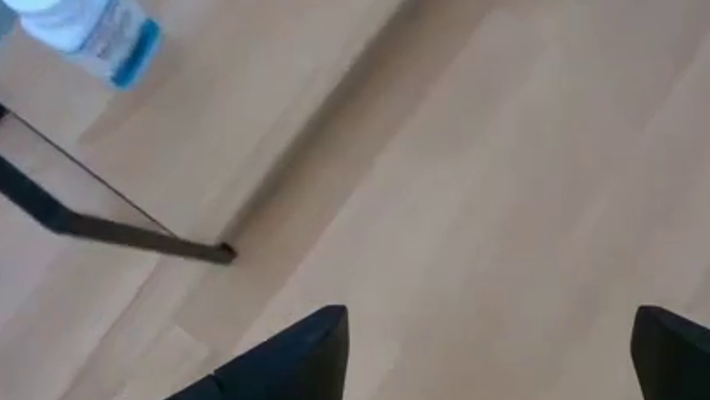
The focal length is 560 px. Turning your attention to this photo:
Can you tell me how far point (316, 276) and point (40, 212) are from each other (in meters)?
0.196

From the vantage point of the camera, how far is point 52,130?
1.297 feet

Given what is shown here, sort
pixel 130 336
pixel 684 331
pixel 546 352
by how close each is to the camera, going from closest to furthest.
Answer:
1. pixel 684 331
2. pixel 546 352
3. pixel 130 336

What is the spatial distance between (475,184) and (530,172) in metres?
0.041

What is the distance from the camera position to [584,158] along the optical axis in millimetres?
388

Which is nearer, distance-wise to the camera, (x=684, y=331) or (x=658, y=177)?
(x=684, y=331)

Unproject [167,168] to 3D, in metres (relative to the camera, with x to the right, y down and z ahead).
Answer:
(-0.117, -0.019, 0.380)

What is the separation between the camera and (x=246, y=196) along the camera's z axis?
0.368 meters

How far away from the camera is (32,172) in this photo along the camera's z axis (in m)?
0.442

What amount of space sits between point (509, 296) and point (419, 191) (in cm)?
9.8

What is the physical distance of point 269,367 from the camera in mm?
80

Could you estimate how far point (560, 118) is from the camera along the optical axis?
396 millimetres

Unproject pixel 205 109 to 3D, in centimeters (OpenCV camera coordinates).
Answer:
(-9.4, -5.7, 38.4)

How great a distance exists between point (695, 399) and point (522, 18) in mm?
387

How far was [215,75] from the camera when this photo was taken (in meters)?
0.388

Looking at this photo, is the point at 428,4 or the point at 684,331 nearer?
the point at 684,331

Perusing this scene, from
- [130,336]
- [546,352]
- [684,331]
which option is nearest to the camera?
[684,331]

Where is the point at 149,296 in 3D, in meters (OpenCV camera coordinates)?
(-0.142, 0.069, 0.413)

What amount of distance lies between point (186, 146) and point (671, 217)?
0.333 meters

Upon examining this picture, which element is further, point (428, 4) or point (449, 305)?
point (428, 4)

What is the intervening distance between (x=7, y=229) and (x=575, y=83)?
1.389 ft

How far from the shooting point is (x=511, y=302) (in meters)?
0.375

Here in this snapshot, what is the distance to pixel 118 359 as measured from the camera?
40.8cm
